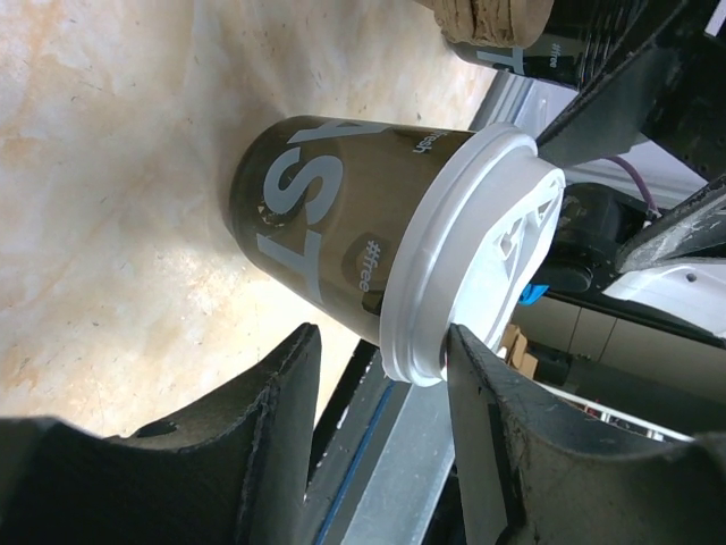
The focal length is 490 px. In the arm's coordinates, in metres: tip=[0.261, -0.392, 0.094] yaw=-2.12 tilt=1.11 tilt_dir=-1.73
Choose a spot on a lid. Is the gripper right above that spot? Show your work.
Lid: at (474, 244)
Where the gripper would land: (381, 336)
Offset right in the image ≈ 0.008 m
Offset up in the image ≈ 0.033 m
Image right, in the arm's axes = (cos(yaw), sin(yaw)) = (cos(-2.12), sin(-2.12)) = (-0.522, -0.853)
Image up, in the arm's axes = (-sin(yaw), cos(yaw)) = (0.853, -0.522)
Move = offset right · image right + offset up · image up = 0.008 · (-0.522, -0.853) + 0.033 · (0.853, -0.522) = (0.024, -0.024) m
Target = tip + move = (0.261, -0.392) + (0.024, -0.024) = (0.285, -0.416) m
Distance to move = √(0.024² + (-0.024)²) = 0.034 m
Lined up (within 0.02 m)? 0.034 ≥ 0.02, so no
